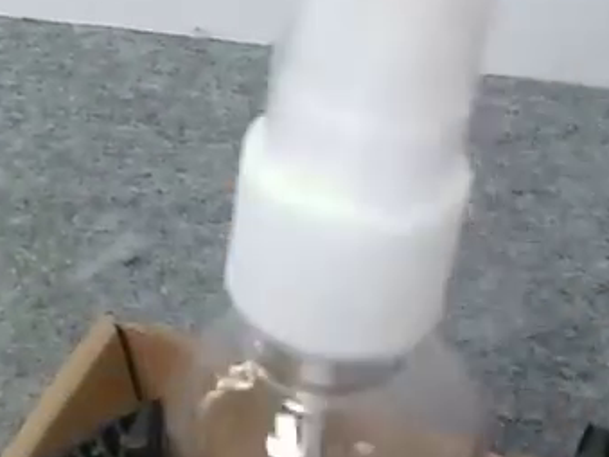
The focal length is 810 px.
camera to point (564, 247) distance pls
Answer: Approximately 0.259 m.
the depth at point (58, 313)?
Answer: Its depth is about 0.228 m.
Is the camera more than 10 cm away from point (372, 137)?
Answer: No.
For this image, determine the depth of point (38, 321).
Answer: Estimated at 0.226 m.
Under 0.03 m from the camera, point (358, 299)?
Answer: No.
